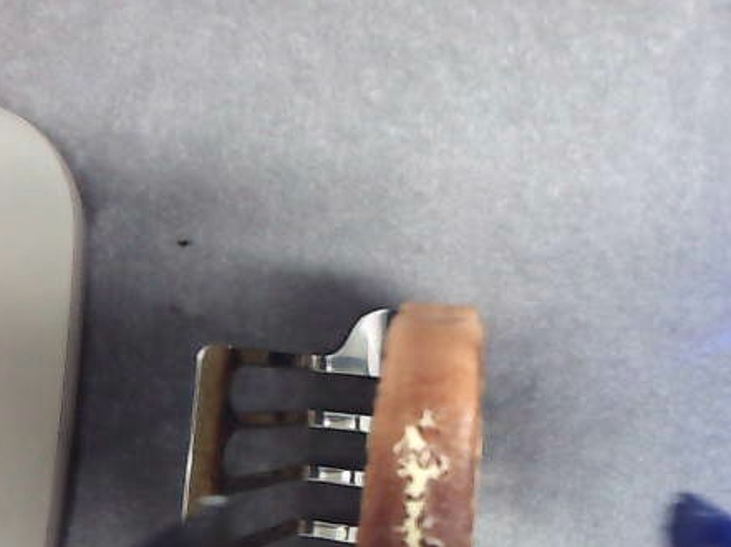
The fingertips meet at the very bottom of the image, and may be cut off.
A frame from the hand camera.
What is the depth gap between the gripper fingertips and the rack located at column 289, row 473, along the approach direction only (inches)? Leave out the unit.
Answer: 4.7
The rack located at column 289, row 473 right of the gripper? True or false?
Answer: false
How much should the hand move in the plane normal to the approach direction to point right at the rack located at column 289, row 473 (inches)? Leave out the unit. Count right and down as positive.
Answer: -2.3, 2.2
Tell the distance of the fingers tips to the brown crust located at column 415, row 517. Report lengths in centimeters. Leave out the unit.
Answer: 2.2
